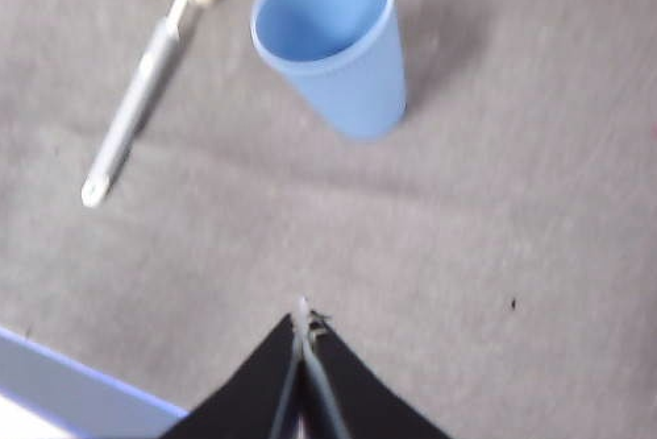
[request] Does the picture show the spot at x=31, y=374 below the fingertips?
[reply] Yes.
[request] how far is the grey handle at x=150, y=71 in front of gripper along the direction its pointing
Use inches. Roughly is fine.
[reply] That'd be 15in.
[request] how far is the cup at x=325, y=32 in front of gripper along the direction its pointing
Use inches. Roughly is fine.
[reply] That'd be 12in.
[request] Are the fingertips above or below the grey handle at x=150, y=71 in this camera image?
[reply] The fingertips appear below the grey handle at x=150, y=71 in the camera image.
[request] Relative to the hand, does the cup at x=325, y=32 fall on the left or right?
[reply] Right, no doubt.
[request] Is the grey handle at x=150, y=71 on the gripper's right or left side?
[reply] That's left.
